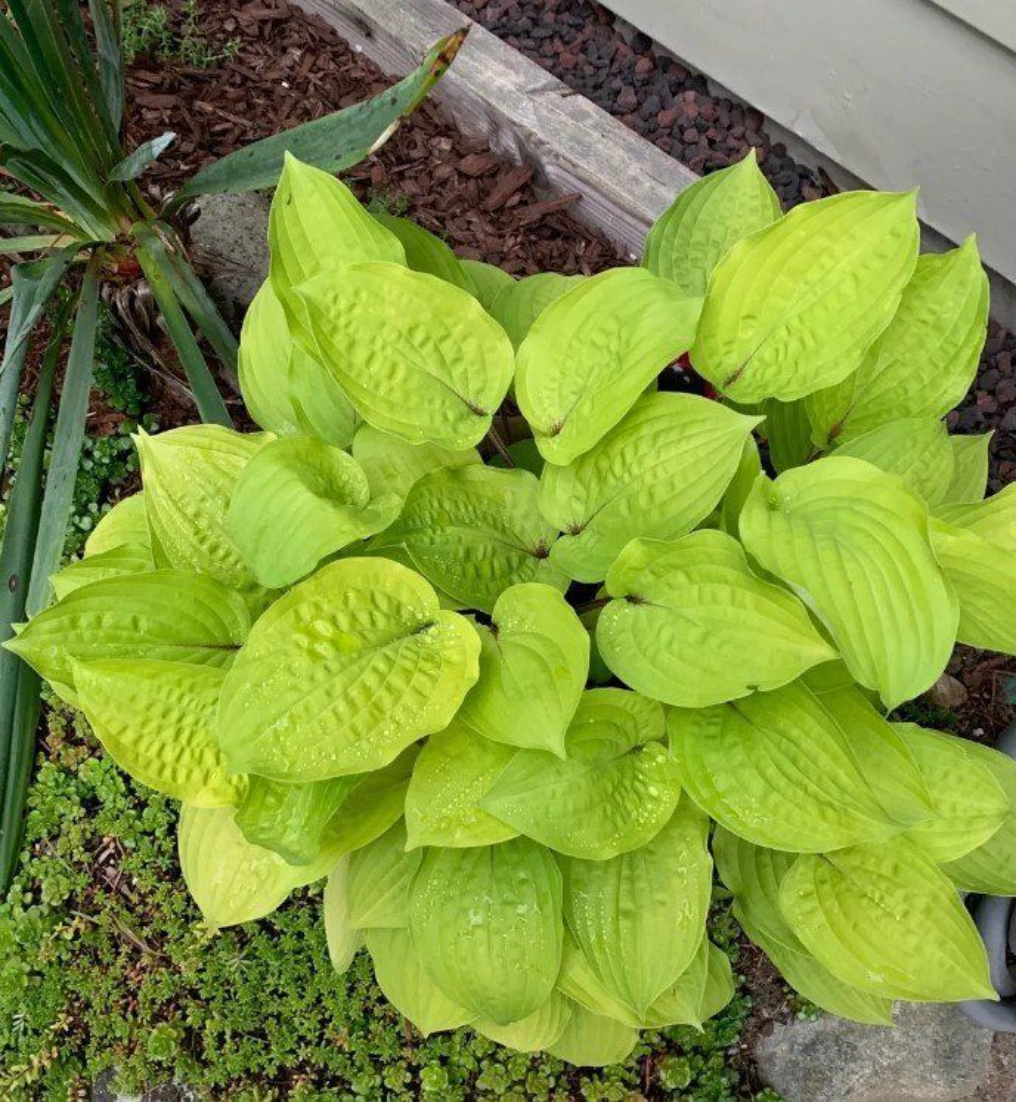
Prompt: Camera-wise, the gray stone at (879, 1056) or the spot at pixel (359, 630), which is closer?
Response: The spot at pixel (359, 630).

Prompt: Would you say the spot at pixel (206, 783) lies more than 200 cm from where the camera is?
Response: No.

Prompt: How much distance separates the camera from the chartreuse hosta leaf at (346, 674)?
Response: 105.4 cm.

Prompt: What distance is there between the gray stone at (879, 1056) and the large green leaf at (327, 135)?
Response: 103.7 cm.

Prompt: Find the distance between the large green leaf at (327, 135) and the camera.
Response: 127.5 cm.

